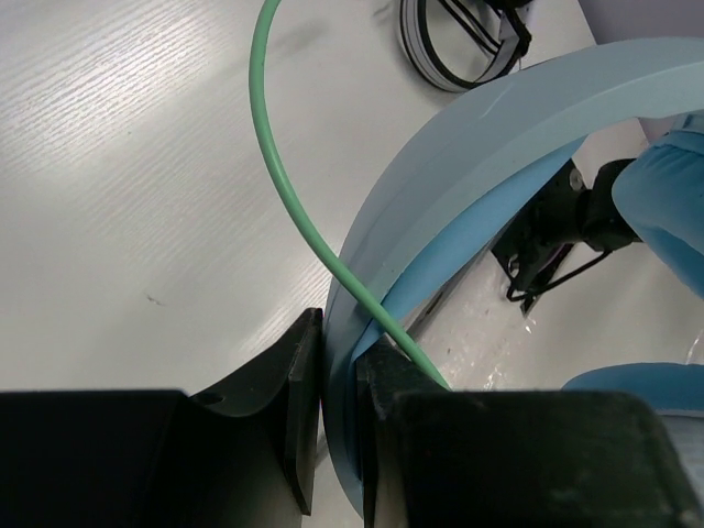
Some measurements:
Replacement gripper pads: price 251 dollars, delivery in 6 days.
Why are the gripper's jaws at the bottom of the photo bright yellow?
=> They aren't yellow; they're black.
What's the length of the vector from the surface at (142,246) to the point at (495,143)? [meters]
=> 0.291
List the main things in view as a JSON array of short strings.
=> ["black gripper jaws", "pale blue curved band", "thin green cord", "black and white looped object", "black jointed fixture", "blue rounded object", "pale surface"]
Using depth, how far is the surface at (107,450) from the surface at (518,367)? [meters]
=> 0.560
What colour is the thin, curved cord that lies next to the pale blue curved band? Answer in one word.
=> Green
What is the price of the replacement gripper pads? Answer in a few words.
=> 251 dollars
